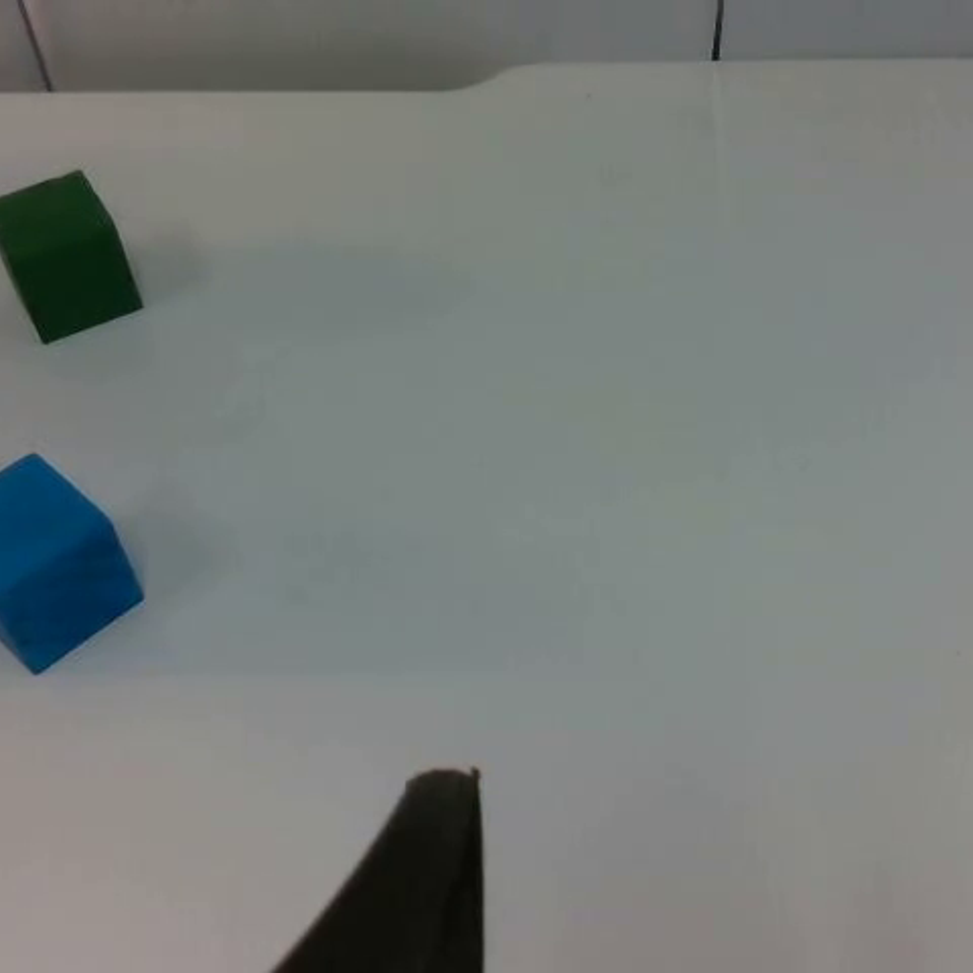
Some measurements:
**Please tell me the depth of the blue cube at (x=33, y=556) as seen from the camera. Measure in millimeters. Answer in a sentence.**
The depth of the blue cube at (x=33, y=556) is 436 millimeters.

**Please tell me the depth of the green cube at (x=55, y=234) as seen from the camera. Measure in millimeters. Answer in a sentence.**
The depth of the green cube at (x=55, y=234) is 548 millimeters.

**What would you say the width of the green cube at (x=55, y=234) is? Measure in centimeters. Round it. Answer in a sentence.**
The width across the green cube at (x=55, y=234) works out to 5 centimeters.

